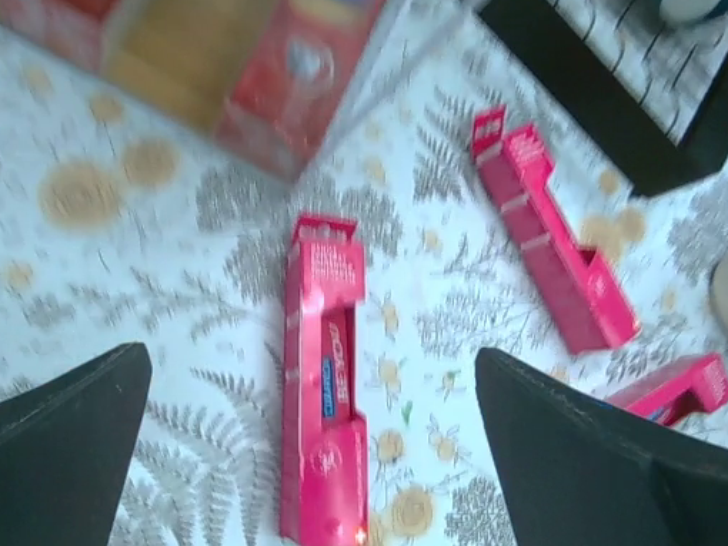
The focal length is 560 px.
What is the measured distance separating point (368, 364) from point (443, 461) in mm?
75

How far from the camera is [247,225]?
32.0 centimetres

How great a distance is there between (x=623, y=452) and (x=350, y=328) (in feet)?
0.78

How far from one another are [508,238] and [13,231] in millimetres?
309

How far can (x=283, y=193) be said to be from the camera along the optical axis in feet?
1.10

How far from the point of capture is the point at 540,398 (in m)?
0.11

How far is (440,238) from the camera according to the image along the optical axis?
1.240ft

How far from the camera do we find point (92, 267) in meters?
0.28

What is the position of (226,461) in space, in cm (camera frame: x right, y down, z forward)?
(-7.2, 9.8, 28.4)

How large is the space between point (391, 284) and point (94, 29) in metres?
0.21

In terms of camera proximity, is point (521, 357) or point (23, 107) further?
point (521, 357)

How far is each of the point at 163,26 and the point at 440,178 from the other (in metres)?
0.20

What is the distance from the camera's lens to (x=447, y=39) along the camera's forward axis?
0.42 m

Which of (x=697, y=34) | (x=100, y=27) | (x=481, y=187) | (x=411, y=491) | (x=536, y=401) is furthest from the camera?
(x=697, y=34)

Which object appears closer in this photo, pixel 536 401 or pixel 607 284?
pixel 536 401

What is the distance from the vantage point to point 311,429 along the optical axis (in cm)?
27.4

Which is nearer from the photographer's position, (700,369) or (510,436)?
(510,436)

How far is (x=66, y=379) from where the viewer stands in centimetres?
10.9

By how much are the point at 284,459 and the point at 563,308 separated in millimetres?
219

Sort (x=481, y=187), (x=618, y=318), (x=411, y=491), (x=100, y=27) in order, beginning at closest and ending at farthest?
(x=100, y=27) → (x=411, y=491) → (x=618, y=318) → (x=481, y=187)

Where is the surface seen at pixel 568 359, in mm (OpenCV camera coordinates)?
(143, 61, 403)

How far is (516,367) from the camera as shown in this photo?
128 mm

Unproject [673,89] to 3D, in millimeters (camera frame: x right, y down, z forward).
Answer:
(257, -154, 493)
